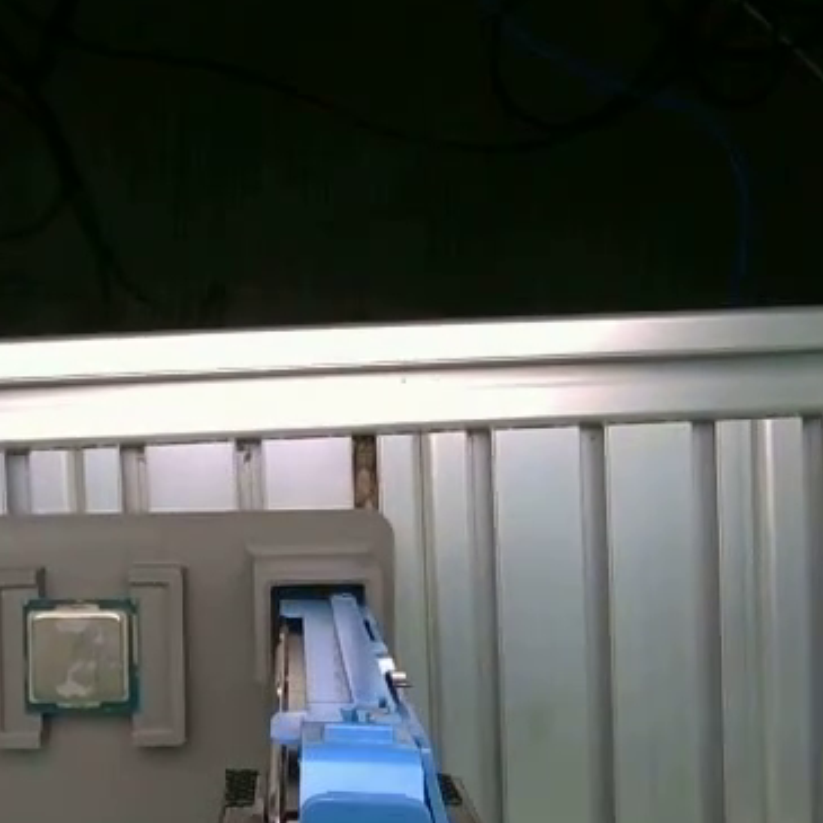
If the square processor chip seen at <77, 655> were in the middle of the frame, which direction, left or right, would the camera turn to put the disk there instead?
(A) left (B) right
B
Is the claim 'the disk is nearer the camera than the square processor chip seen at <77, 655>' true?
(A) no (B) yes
B
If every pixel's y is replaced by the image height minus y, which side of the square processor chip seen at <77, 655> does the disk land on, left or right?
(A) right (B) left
A
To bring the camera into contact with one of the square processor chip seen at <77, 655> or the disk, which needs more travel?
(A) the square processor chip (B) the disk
A
